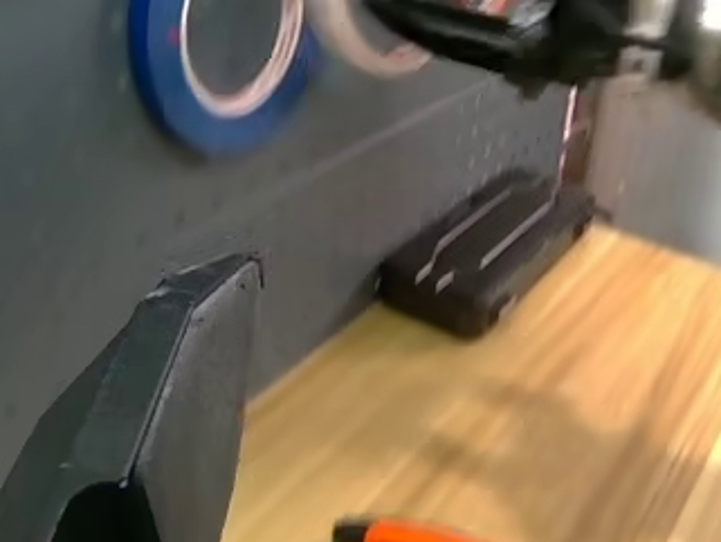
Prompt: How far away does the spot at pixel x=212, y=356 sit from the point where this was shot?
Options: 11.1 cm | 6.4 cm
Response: 11.1 cm

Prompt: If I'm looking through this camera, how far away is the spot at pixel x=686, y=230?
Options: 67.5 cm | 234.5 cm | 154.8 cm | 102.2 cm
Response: 102.2 cm

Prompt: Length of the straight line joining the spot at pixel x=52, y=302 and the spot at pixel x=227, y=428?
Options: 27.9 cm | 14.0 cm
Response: 27.9 cm

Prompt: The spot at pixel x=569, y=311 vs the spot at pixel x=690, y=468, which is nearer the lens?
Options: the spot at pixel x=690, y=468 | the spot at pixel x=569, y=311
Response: the spot at pixel x=690, y=468

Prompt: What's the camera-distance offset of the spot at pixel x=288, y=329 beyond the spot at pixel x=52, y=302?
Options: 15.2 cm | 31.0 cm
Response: 15.2 cm

